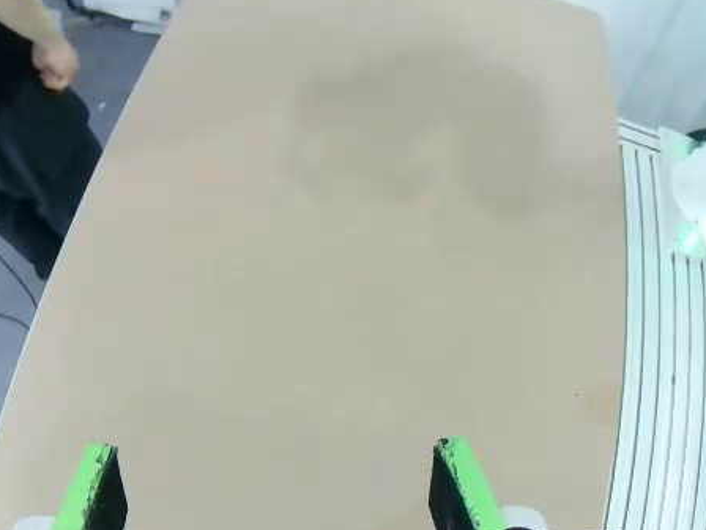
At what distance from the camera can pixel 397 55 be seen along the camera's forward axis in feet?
1.861

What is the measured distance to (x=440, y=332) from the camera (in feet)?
1.401

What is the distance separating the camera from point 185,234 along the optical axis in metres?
0.451

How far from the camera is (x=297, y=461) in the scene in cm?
37.6

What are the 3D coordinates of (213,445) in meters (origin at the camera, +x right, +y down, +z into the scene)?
(-0.098, 0.126, 0.376)

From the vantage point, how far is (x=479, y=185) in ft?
1.627

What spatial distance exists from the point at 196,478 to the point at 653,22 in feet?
3.565

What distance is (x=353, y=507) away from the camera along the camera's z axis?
1.198 ft

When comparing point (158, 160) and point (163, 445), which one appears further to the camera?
point (158, 160)

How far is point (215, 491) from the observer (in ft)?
1.189

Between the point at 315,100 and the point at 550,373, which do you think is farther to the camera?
the point at 315,100

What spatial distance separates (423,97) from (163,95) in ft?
0.829

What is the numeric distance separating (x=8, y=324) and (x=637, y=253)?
123.0 cm

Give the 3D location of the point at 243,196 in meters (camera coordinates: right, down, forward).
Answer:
(-0.091, -0.059, 0.471)

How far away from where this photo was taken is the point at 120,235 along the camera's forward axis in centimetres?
44.7

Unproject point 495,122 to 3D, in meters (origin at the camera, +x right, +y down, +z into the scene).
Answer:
(0.139, -0.141, 0.535)

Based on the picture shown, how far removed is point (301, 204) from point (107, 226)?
0.544ft

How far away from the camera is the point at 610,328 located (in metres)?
0.444

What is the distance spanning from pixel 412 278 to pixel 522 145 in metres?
0.189

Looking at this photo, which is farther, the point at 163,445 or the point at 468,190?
the point at 468,190

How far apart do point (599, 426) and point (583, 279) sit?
12.5 cm
